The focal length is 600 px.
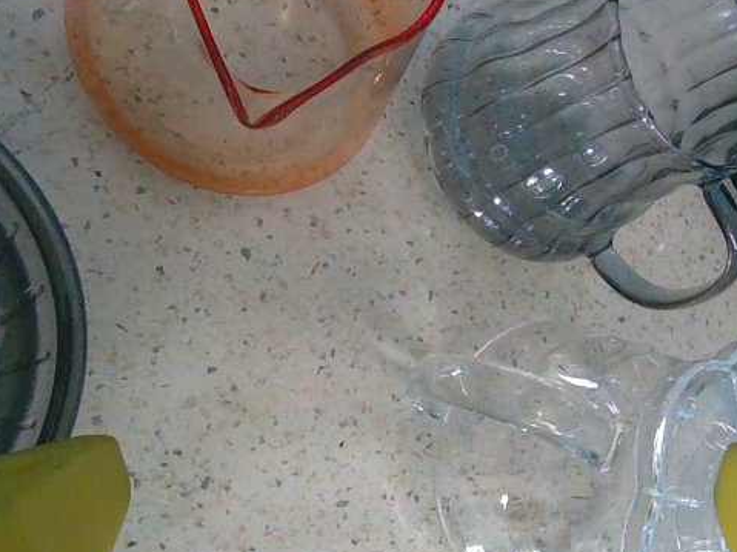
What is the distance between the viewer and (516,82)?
7.53 inches

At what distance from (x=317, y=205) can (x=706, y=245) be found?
219 millimetres

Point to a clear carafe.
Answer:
[565,500]

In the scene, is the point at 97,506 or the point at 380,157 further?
the point at 380,157

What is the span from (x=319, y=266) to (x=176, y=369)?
0.193 feet

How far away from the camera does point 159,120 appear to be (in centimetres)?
19.7

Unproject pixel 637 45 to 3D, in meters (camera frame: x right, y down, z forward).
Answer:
(0.108, -0.093, 0.229)

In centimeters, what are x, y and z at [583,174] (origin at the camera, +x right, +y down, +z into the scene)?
(7.1, -3.3, 19.1)

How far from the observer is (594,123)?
17.5cm

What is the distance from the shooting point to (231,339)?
0.665ft

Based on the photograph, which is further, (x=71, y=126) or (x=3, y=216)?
(x=71, y=126)

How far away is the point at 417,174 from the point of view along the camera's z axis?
23.8cm

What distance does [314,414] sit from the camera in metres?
0.211

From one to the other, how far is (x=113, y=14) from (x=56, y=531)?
0.171 m

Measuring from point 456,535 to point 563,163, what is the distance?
143 millimetres

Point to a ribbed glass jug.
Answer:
(596, 100)

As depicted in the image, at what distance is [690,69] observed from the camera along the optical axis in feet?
0.708

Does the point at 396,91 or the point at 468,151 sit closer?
the point at 468,151

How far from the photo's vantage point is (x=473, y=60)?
0.207m

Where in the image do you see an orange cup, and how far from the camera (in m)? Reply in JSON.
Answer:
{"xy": [257, 39], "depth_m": 0.216}
